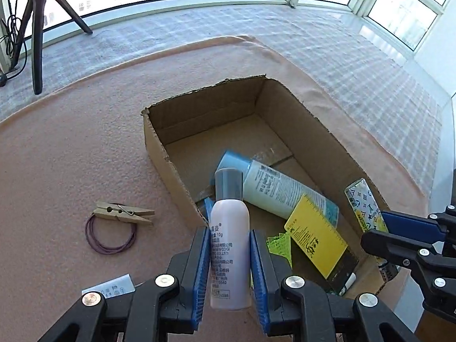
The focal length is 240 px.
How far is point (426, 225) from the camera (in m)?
0.131
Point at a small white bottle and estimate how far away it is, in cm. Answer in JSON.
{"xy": [229, 220], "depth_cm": 11.4}
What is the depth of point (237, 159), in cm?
24.2
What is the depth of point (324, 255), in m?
0.212
